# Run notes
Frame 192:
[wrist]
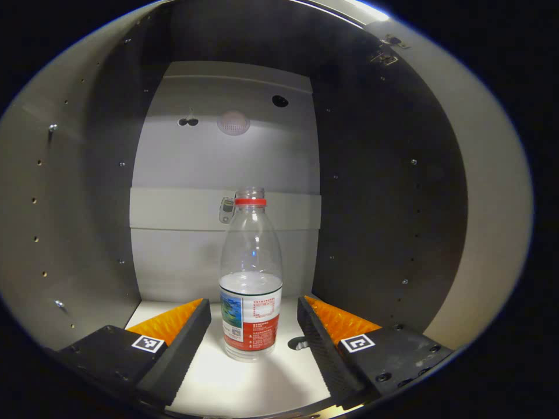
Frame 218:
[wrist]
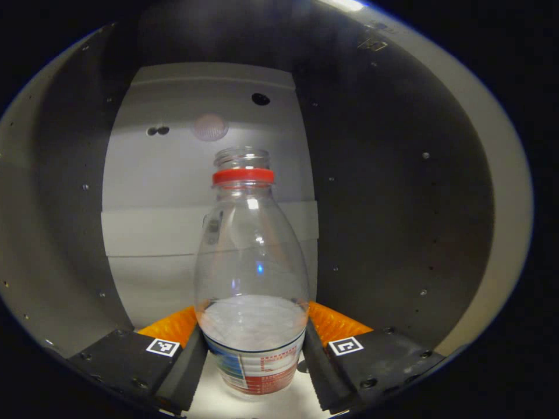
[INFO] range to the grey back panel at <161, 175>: 23 centimeters
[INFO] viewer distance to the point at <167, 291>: 22 centimeters
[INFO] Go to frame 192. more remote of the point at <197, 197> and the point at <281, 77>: the point at <281, 77>
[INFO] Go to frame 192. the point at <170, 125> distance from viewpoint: 26 centimeters
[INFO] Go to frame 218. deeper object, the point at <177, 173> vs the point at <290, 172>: the point at <290, 172>
